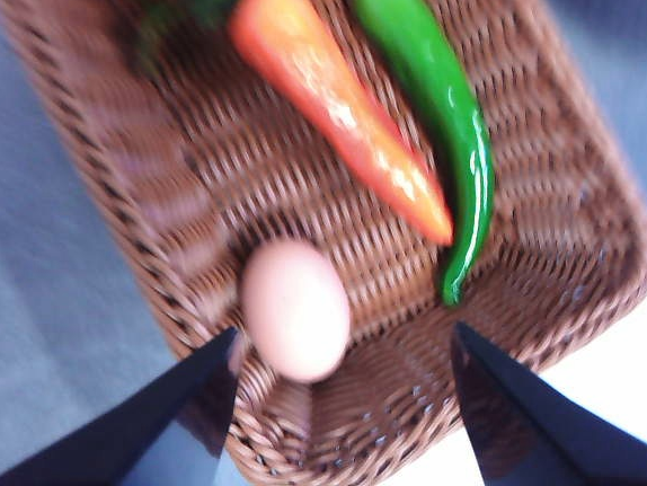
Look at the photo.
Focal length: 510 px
Quick check: how far is the pinkish egg at column 295, row 308 from the green chili at column 441, row 103? In inches, please. Answer in JSON.
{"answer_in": 4.5}
Tell me how far into the scene the brown wicker basket sits, measured from the camera. In inches, please. Answer in JSON.
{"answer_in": 7.4}
Let me know the depth of the orange carrot. In inches, please. Answer in JSON.
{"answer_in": 9.0}
Find the real distance, not the image one, between the brown wicker basket at column 126, row 170 and the orange carrot at column 339, row 103. In inches, please. Answer in JSON.
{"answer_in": 3.7}
Looking at the pinkish egg, how wide is it? In inches, please. Answer in JSON.
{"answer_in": 1.7}
